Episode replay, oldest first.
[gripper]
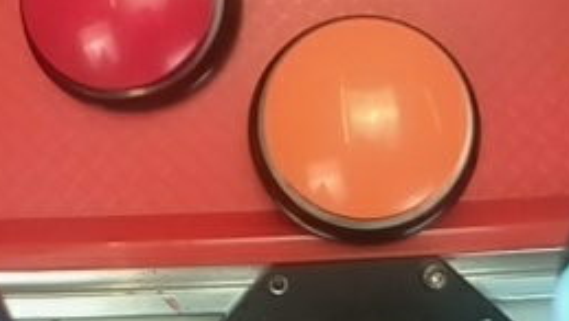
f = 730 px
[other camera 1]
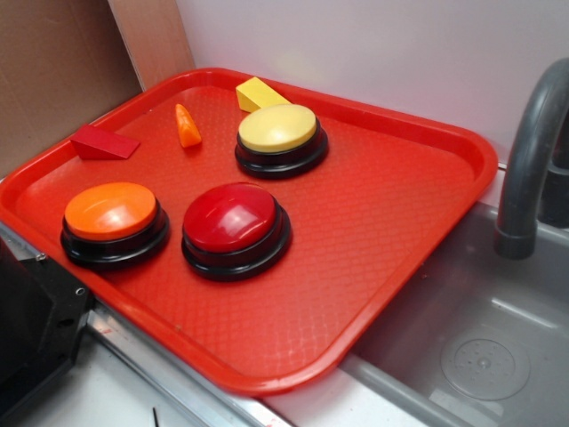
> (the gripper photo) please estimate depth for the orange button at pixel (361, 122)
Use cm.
The camera is 25 cm from the orange button at pixel (361, 122).
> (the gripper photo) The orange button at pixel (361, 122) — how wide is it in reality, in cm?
The orange button at pixel (361, 122): about 8 cm.
